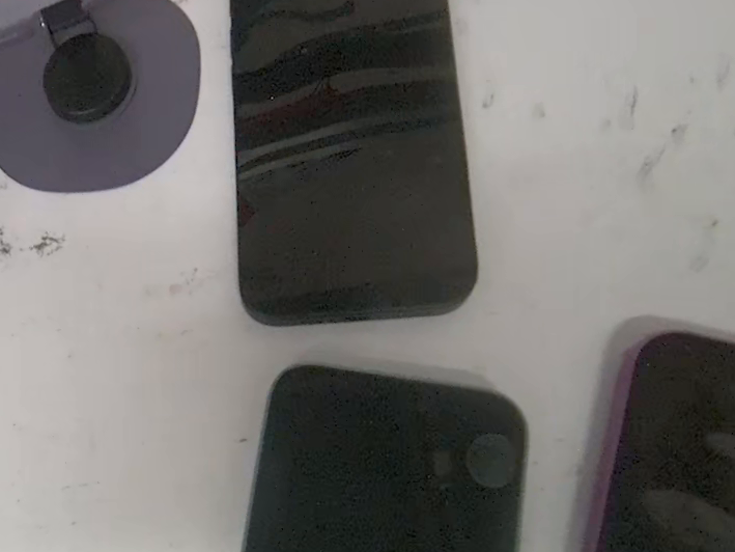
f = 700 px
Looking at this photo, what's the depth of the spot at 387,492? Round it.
20 cm
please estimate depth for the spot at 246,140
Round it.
25 cm
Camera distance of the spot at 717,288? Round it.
25 cm
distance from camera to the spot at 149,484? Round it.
20 cm
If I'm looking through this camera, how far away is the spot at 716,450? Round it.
22 cm
